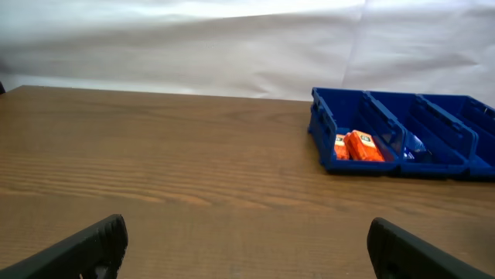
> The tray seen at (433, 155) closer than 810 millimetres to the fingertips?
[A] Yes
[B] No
A
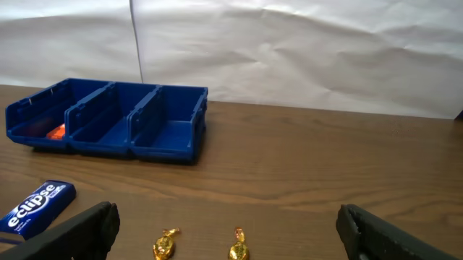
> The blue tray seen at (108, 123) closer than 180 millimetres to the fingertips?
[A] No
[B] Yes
A
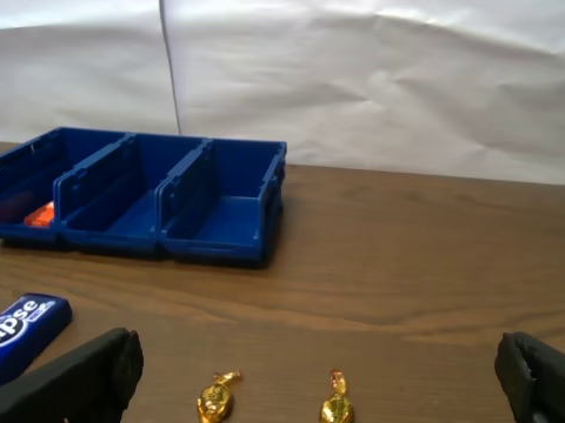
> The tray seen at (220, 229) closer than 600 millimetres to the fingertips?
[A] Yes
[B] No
A
